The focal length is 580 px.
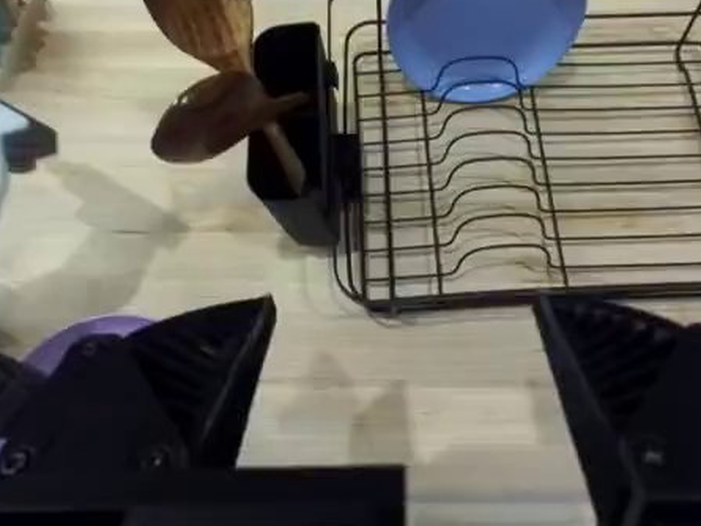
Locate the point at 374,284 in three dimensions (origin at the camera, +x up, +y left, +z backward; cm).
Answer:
(-1.8, -2.1, -50.0)

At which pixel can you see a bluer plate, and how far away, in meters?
[484,33], 0.519 meters

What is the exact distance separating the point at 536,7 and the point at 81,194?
0.45 m

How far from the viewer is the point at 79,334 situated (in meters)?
0.49

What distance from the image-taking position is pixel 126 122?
57.9 centimetres

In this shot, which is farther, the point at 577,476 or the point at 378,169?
the point at 378,169

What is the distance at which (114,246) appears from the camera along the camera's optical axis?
0.53 meters

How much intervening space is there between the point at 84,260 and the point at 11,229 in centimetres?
7.7

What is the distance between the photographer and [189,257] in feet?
1.72

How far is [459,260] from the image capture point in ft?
1.65

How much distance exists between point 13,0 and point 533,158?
53.5cm

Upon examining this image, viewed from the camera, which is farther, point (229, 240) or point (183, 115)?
point (229, 240)

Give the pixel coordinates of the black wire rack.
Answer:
(577, 164)

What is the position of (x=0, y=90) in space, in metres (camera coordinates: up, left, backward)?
(0.172, 0.346, -0.599)

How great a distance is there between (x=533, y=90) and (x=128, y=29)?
426 millimetres

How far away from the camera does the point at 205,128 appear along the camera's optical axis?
309 mm

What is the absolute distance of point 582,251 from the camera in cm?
50.1

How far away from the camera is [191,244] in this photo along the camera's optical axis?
0.53 m

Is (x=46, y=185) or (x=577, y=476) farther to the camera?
(x=46, y=185)
